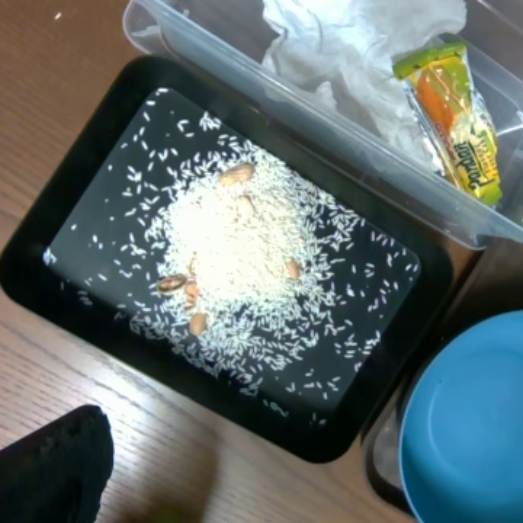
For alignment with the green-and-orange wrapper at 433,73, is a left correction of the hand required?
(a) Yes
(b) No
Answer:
b
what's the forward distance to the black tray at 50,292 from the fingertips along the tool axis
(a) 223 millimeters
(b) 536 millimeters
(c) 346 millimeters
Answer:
a
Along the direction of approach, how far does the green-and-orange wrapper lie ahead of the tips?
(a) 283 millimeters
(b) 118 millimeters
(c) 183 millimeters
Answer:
a
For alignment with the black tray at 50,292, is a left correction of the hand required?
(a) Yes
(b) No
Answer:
a
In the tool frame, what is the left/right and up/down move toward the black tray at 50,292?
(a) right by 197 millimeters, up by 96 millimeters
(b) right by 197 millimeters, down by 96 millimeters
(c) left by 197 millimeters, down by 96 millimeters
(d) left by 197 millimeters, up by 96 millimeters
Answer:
c
